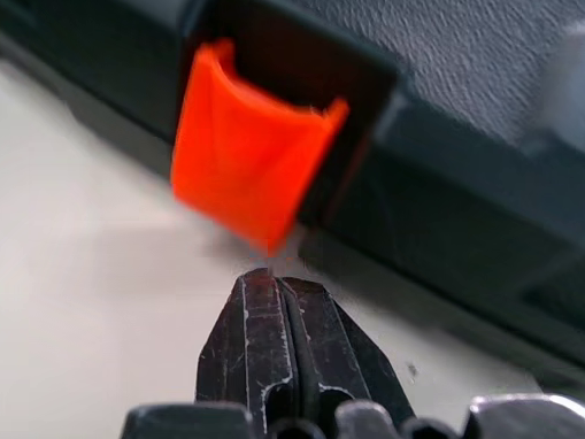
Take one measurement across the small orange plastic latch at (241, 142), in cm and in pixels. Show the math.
Real size ≈ 2.8 cm
Opposite edges: (181, 111), (312, 179)
Size in the image = sqrt((312 - 181)^2 + (179 - 111)^2) = 148 px
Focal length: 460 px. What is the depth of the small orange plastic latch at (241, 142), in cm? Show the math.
Distance = focal length * real size / size in the image = 460 * 2.8 / 148 = 8.7 cm
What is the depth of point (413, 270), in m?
0.091
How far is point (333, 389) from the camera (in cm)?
6.1
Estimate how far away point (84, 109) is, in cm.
12.0
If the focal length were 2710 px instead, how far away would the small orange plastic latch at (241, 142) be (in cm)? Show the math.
Distance = focal length * real size / size in the image = 2710 * 2.8 / 148 = 51.3 cm
